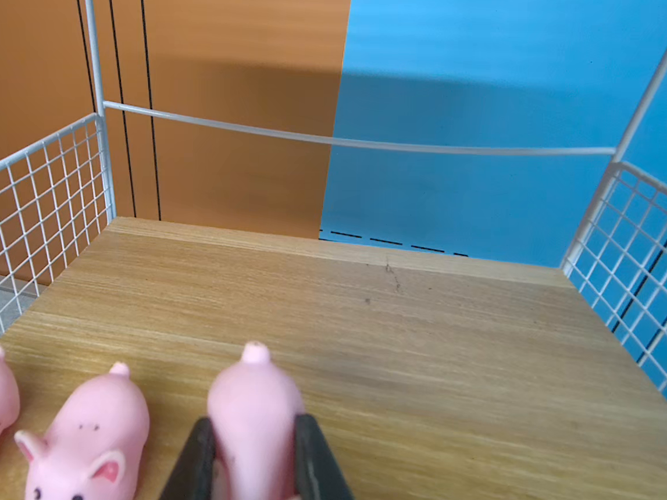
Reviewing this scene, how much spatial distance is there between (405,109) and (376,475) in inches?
12.39

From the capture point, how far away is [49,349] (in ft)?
0.524

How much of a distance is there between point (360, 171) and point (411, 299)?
22.0cm

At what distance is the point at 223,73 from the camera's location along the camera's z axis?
37.2 centimetres

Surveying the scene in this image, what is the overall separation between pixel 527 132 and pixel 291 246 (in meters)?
0.265

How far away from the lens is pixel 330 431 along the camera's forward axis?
157 mm

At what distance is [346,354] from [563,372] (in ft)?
0.308

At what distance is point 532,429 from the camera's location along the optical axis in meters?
0.174

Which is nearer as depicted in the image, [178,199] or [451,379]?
[451,379]

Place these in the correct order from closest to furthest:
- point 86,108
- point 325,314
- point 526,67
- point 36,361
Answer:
1. point 36,361
2. point 325,314
3. point 526,67
4. point 86,108

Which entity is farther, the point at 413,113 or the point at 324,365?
the point at 413,113

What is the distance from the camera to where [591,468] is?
6.56 inches

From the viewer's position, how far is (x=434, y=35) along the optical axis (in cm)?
35.1

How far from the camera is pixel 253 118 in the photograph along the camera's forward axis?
15.59 inches

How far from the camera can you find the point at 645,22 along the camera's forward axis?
1.133 ft

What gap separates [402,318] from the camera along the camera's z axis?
8.42 inches

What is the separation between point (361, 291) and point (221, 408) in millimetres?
141

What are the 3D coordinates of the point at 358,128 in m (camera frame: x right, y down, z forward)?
(0.022, -0.116, 0.397)

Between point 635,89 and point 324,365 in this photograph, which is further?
point 635,89

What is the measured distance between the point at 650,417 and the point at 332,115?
30.1 centimetres

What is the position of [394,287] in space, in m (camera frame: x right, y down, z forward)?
(0.031, 0.018, 0.233)

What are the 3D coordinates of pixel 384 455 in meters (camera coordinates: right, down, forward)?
(0.016, 0.068, 0.154)

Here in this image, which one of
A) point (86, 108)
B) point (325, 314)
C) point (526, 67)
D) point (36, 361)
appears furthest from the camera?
point (86, 108)
